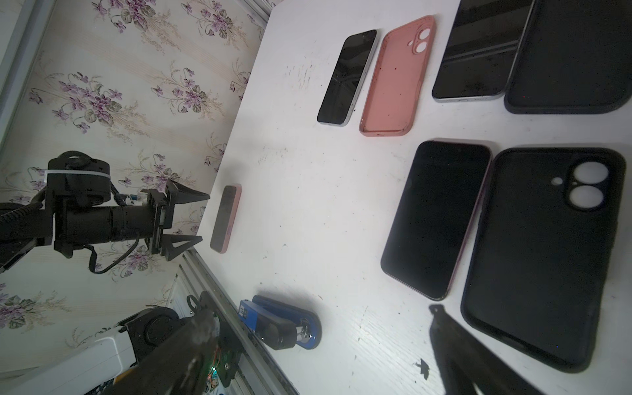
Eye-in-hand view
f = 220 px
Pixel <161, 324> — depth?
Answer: about 14.0 in
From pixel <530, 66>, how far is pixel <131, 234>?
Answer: about 22.6 in
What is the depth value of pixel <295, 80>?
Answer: about 19.0 in
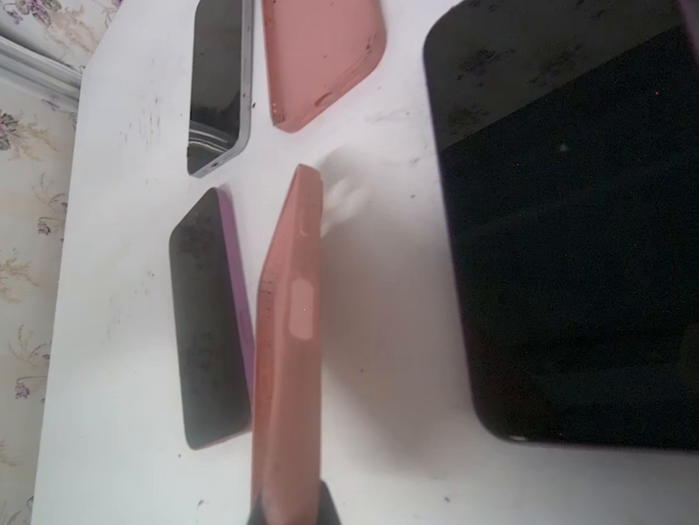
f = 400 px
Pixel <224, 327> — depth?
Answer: about 9.0 in
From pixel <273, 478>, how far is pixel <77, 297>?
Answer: about 19.2 in
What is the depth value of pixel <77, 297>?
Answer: about 17.4 in
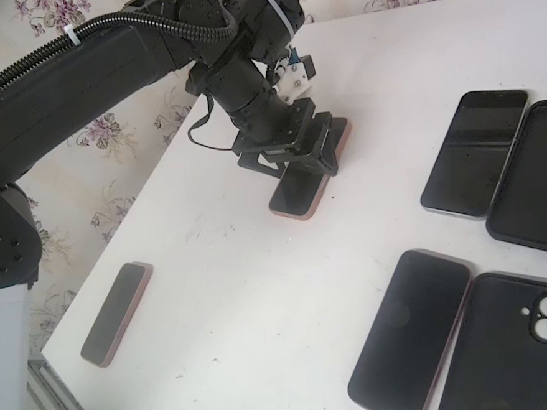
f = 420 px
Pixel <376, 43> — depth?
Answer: about 25.0 in
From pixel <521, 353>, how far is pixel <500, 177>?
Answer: about 6.2 in
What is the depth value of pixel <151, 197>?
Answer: about 30.9 in
